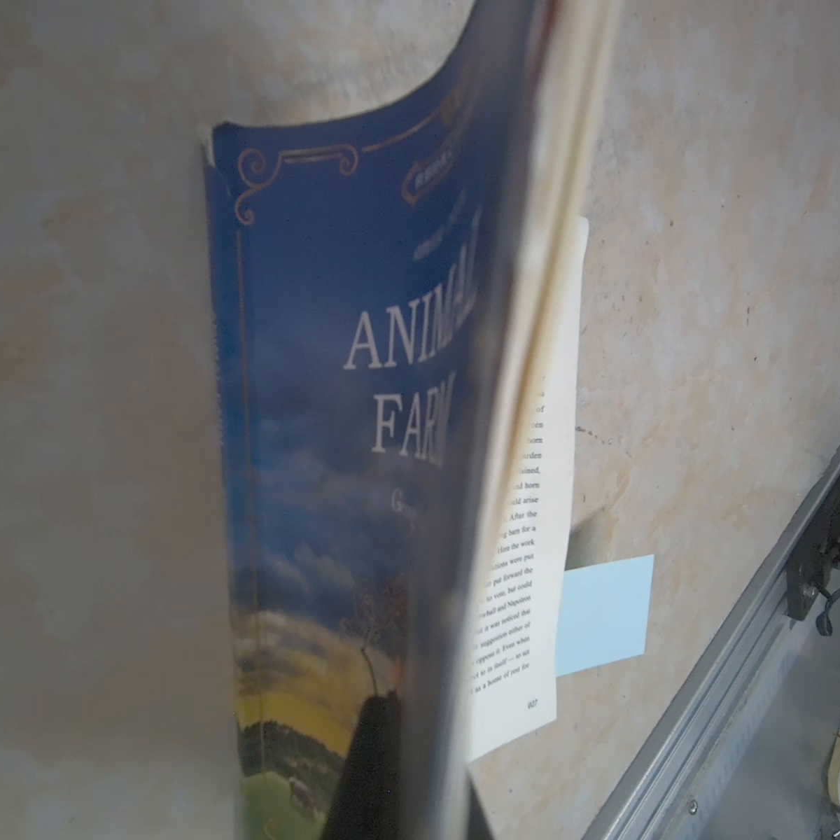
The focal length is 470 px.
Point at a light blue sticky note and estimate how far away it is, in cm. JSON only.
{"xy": [608, 590], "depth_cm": 25.1}
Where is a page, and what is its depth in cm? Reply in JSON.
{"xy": [520, 610], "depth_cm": 21.1}
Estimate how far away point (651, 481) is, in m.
0.26
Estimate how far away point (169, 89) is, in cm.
11.3
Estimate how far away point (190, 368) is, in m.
0.12
